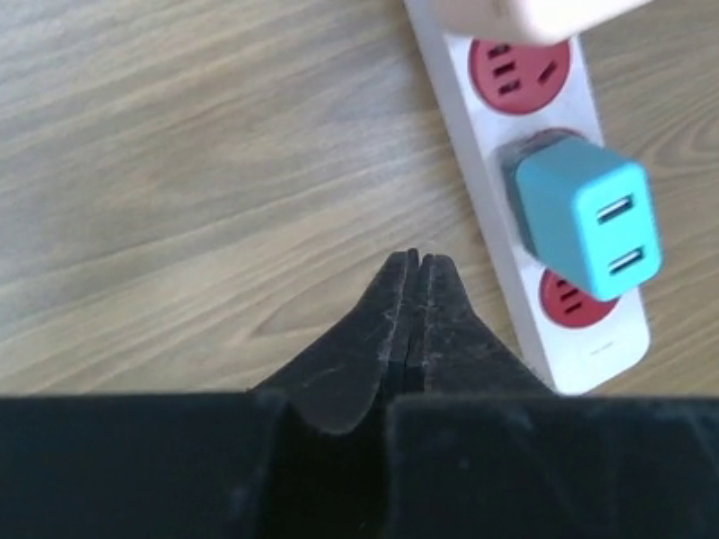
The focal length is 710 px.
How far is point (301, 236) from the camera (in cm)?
25.2
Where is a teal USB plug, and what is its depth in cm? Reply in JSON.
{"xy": [581, 198], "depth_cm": 19.6}
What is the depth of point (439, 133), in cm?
26.0
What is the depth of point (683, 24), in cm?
28.5
